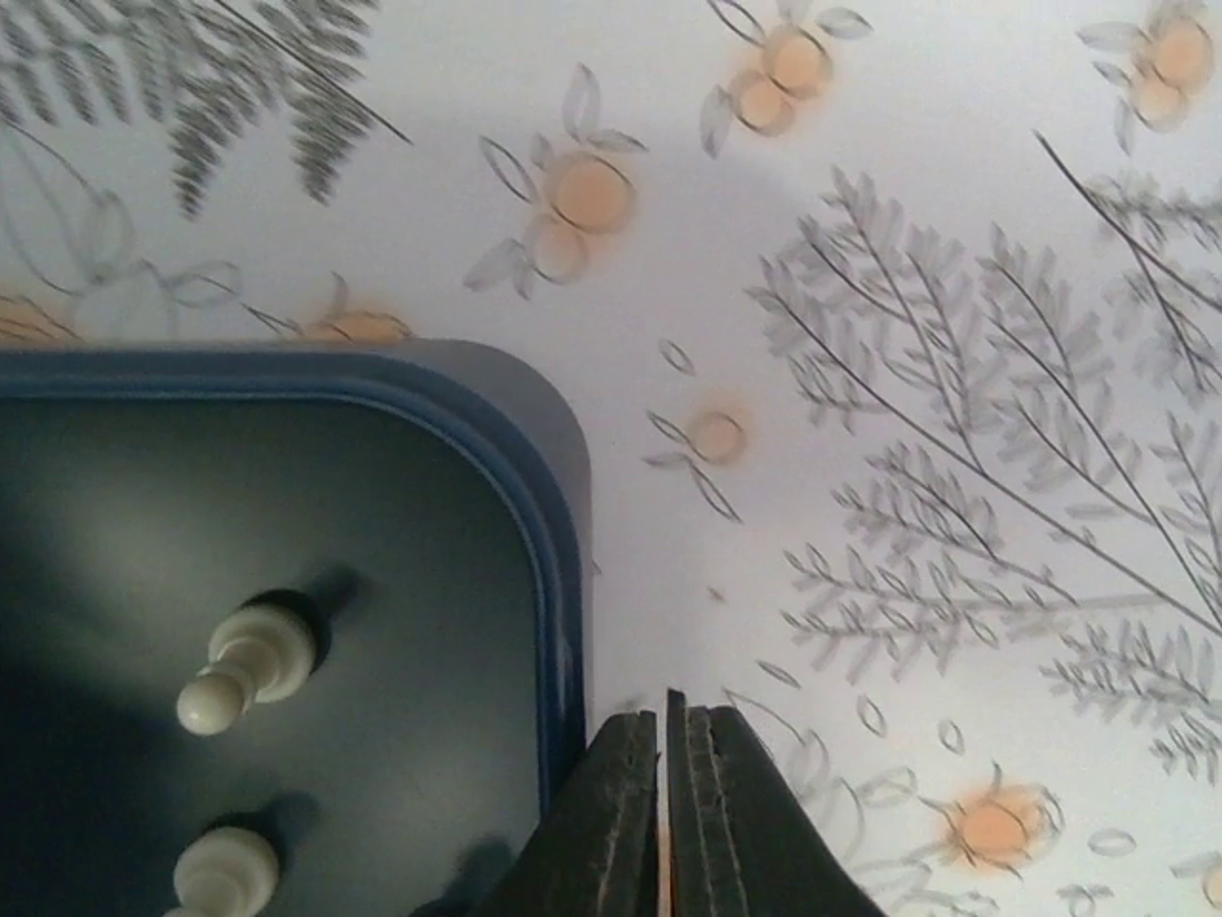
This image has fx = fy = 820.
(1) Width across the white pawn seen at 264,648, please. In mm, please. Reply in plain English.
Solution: 14 mm
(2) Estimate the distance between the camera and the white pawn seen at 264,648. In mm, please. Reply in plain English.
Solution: Close to 124 mm.
